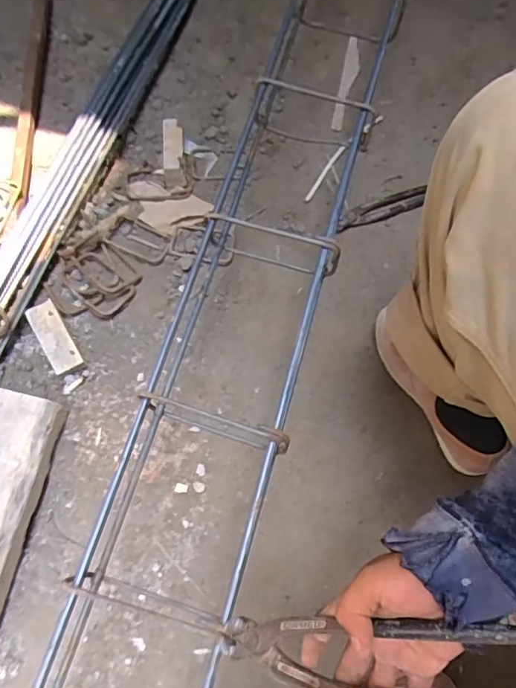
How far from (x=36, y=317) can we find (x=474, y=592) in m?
0.645

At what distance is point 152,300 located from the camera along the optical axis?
30.31 inches

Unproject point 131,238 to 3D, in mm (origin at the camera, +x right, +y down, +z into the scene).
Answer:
(-194, -157, 820)

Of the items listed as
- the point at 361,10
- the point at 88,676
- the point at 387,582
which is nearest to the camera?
the point at 387,582

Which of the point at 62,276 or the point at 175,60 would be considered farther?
the point at 175,60

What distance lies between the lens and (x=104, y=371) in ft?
2.361

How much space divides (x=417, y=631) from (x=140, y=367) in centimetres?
52.8

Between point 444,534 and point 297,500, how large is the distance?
352 mm

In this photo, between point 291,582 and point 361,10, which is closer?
point 291,582

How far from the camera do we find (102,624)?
0.601 meters

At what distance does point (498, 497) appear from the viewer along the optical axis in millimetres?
300

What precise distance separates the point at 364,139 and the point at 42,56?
59.9cm

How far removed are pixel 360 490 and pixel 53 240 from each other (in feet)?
1.907

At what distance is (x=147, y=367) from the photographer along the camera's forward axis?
728mm

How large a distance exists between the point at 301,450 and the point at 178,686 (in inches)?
13.00

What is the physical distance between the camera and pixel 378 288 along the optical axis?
766 millimetres

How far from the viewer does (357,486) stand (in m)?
0.648

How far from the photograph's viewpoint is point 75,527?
648 millimetres

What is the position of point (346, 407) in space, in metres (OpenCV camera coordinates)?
(0.126, 0.095, 0.690)

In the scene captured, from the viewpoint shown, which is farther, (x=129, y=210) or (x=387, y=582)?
(x=129, y=210)

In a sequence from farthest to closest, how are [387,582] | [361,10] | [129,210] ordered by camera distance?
[361,10]
[129,210]
[387,582]

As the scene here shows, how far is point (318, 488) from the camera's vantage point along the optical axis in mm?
648

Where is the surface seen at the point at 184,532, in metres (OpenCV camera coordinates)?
(-0.096, 0.253, 0.640)
